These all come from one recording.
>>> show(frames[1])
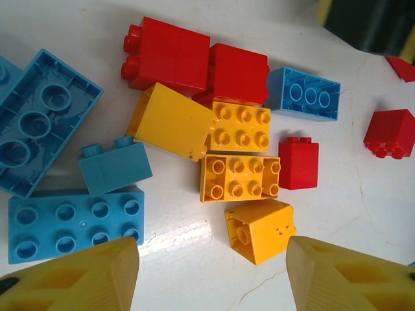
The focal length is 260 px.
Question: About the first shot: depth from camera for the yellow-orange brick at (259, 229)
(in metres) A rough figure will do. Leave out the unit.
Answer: 0.17

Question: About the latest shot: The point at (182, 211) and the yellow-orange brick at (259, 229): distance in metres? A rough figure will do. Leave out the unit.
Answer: 0.05

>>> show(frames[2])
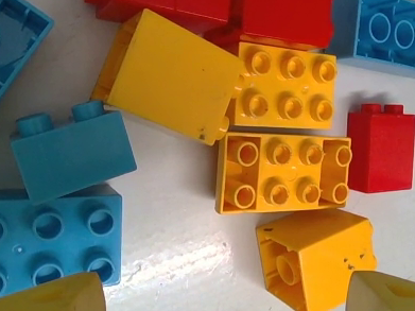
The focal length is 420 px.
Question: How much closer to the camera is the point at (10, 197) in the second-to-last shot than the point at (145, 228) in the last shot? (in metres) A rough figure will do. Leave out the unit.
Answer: 0.04

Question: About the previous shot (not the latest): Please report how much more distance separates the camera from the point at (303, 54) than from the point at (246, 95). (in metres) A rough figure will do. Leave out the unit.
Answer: 0.06

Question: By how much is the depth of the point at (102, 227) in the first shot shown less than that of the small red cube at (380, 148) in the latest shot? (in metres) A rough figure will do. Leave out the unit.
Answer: 0.06

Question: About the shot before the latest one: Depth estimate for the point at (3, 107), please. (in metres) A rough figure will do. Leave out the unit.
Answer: 0.11

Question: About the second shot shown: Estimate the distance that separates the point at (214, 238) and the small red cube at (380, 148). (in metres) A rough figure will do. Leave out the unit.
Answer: 0.09

